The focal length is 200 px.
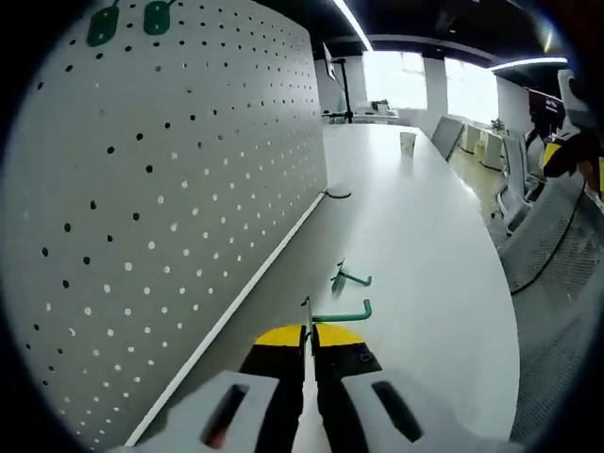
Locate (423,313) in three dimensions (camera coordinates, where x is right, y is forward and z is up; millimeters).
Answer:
(127, 175, -89)

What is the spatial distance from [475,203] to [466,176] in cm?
307.2

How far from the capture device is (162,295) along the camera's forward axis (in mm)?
128

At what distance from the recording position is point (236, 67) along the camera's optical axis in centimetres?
14.7

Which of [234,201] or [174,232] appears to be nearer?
[174,232]

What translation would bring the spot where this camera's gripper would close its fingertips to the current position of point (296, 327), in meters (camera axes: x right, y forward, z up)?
(-0.002, -0.026, -0.002)

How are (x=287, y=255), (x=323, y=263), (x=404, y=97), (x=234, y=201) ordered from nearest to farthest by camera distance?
(x=234, y=201) → (x=323, y=263) → (x=287, y=255) → (x=404, y=97)

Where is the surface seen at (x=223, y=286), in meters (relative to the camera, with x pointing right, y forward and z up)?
(-0.088, 0.196, -0.060)

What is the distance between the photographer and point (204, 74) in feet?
0.390

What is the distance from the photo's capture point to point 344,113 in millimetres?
1801

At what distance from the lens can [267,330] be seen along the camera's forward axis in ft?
0.620

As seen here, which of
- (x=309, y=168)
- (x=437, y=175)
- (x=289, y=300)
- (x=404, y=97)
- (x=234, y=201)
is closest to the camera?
(x=234, y=201)

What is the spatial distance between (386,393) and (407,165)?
63.6cm

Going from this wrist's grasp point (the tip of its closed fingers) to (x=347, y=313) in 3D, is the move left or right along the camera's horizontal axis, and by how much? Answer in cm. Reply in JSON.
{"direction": "right", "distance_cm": 4.7}

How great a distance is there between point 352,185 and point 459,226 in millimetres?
261

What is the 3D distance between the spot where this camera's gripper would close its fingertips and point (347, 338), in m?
0.050

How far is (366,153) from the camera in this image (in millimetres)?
693

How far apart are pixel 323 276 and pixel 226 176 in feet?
0.529

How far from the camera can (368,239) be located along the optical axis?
0.951 feet

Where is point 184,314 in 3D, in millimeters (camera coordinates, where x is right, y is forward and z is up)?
(-112, 150, -78)

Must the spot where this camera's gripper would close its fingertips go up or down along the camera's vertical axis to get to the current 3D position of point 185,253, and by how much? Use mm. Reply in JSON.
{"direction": "up", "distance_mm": 31}

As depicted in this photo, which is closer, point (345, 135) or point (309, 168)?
point (309, 168)

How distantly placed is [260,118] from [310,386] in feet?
0.927

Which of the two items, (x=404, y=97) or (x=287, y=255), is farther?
(x=404, y=97)

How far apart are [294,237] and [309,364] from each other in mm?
200

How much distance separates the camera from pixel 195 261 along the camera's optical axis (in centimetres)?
16.1

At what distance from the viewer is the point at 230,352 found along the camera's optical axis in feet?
0.552
